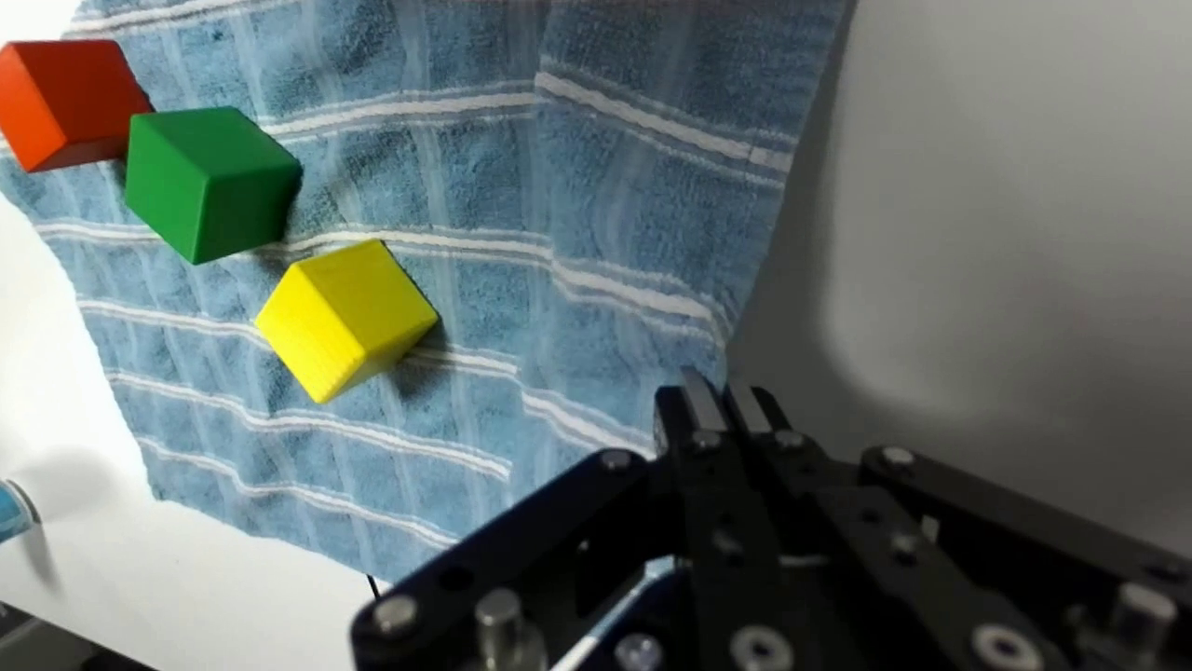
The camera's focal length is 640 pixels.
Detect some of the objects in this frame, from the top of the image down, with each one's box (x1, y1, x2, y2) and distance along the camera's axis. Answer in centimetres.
1. red cube: [0, 40, 153, 172]; 31.3 cm
2. green cube: [126, 108, 302, 264]; 27.4 cm
3. yellow cube: [255, 240, 438, 404]; 26.6 cm

